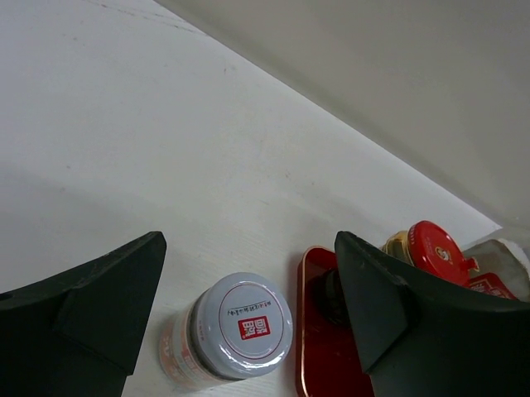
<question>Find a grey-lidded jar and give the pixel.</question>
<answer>(x=238, y=329)</answer>
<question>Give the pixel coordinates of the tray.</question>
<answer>(x=319, y=351)</answer>
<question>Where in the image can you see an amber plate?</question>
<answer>I'd need a view that shows the amber plate, and this one doesn't.</answer>
